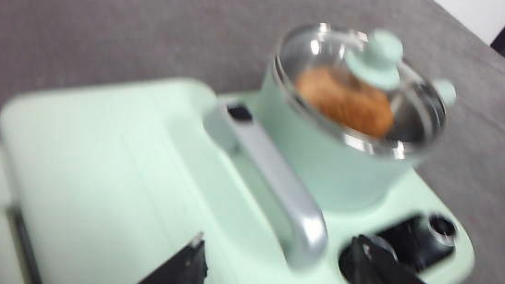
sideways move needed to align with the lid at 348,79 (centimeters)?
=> 5.7 centimeters right
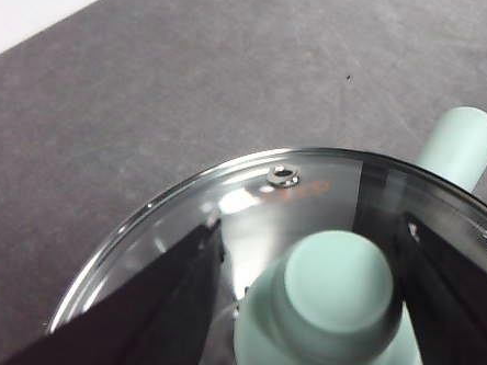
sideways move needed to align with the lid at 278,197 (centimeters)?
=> 1.3 centimeters left
